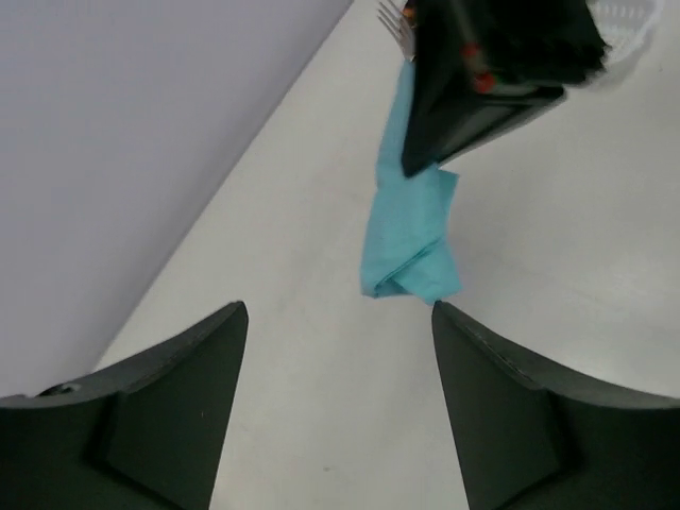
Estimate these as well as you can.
1. How far into the scene is pixel (260, 45), counting from the camera (cm)? Just the number.
67.5
2. farther from camera: the napkin seen at (408, 230) or pixel (45, 298)?
pixel (45, 298)
3. What depth does the camera see pixel (107, 426) at (cm)? Just the number.
6.4
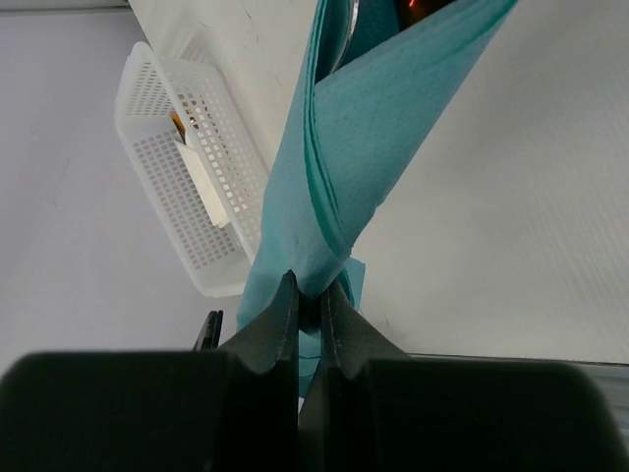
4. How far into the scene is pixel (443, 235), counting from the camera (cm)? Just the number.
39.6
5. farther from camera: pixel (248, 191) or the roll seen at (364, 129)?
pixel (248, 191)
6. What depth does the camera see pixel (270, 160) at (cm)? Just the number.
55.2
